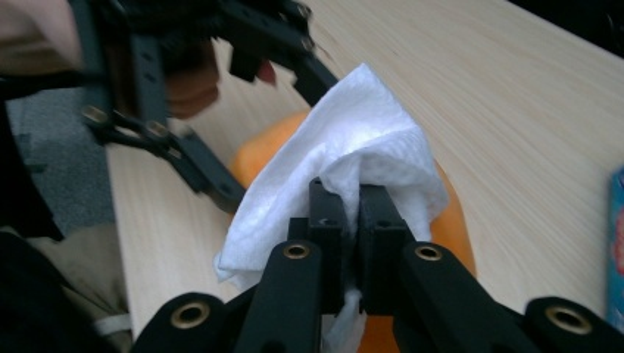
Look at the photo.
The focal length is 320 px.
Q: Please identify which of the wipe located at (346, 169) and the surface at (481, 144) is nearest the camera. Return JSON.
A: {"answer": "wipe located at (346, 169)"}
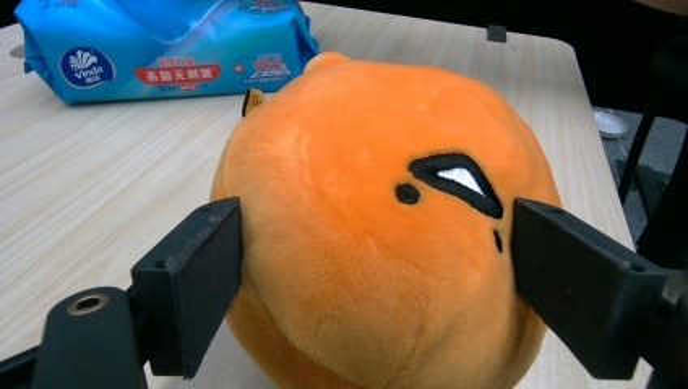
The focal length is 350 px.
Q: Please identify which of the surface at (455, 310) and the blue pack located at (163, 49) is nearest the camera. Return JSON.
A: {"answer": "surface at (455, 310)"}
